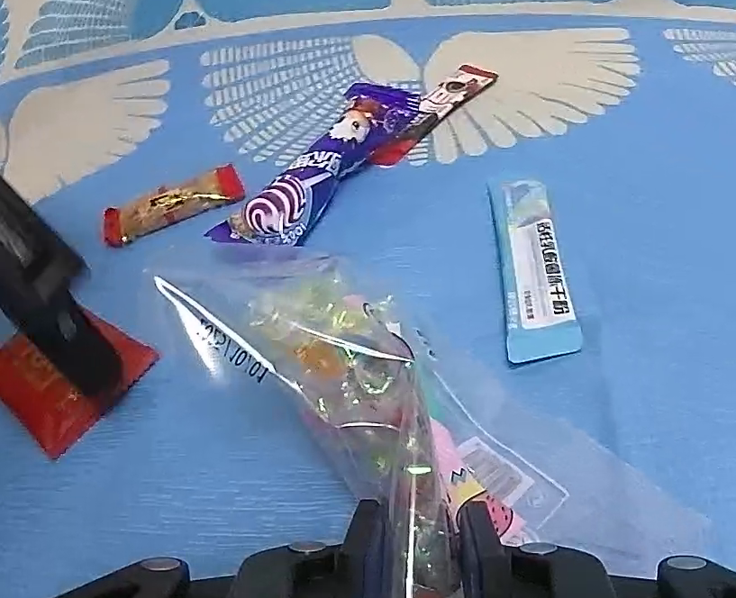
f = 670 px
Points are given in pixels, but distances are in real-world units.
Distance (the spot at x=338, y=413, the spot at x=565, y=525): 64mm
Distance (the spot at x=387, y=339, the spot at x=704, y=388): 98mm
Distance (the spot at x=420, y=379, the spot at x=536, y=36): 310mm
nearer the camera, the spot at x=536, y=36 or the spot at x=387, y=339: the spot at x=387, y=339
